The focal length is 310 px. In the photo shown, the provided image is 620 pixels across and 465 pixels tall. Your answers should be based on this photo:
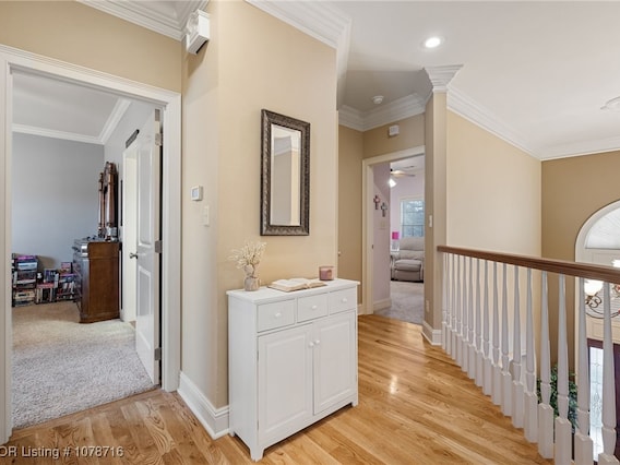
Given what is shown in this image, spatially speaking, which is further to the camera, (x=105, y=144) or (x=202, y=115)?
(x=105, y=144)

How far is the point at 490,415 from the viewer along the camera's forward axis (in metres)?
1.99

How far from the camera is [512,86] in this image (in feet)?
11.5

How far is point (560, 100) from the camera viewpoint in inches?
153

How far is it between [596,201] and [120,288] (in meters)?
7.41

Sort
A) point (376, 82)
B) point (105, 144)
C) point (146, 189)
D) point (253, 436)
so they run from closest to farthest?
point (253, 436) < point (146, 189) < point (376, 82) < point (105, 144)

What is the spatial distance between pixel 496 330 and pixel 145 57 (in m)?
3.00

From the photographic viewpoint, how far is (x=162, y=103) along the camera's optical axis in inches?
84.9

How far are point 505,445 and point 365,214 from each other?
2981mm

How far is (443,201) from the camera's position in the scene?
3295 mm

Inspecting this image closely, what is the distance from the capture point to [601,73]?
10.5 feet

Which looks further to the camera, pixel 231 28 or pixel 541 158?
pixel 541 158

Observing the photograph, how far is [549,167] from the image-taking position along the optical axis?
19.2 feet

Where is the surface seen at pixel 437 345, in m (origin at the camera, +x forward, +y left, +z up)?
(3.18, -1.28, -1.14)

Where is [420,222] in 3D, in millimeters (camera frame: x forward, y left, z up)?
(9009, -3158, 298)

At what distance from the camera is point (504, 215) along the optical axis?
4.57m

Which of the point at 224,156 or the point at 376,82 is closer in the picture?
the point at 224,156

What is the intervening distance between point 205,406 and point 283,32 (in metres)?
2.43

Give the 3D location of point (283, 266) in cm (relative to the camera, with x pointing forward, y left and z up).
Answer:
(207, 18, -23)

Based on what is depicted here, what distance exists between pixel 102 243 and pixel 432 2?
4092mm

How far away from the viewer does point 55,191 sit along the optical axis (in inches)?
194

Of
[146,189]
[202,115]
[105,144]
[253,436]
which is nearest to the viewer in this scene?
[253,436]

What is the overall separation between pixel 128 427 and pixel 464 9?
3.52 meters
